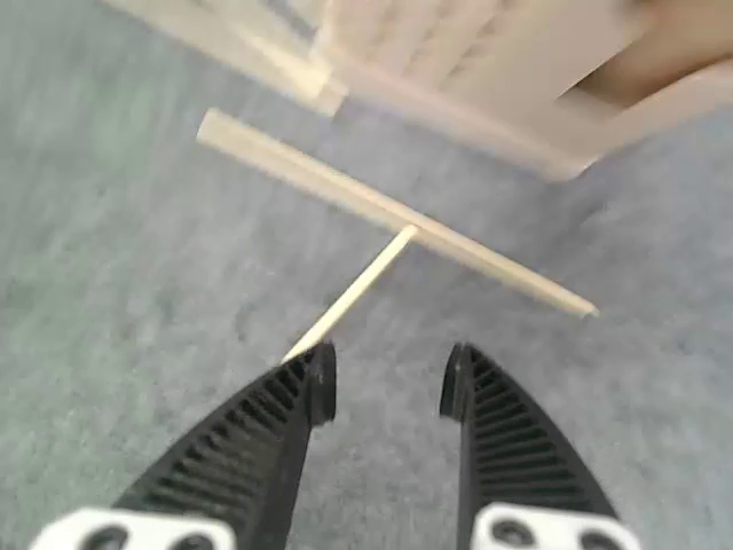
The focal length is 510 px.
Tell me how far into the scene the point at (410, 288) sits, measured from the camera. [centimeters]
About 23.4 cm
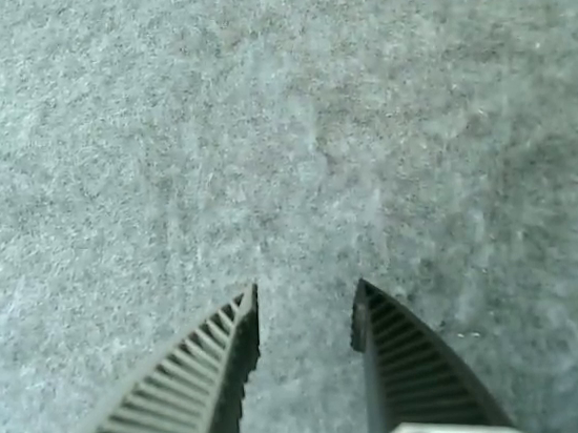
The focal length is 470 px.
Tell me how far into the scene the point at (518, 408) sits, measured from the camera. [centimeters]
About 13.6 cm
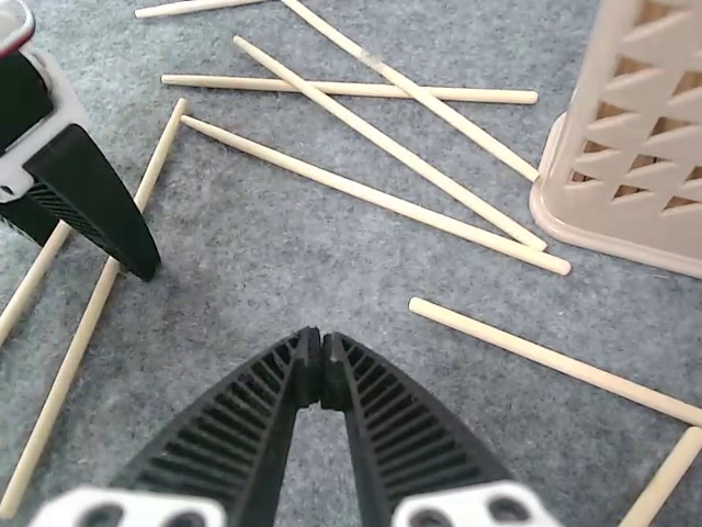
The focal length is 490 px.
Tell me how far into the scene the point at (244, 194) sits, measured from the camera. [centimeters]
About 22.6 cm
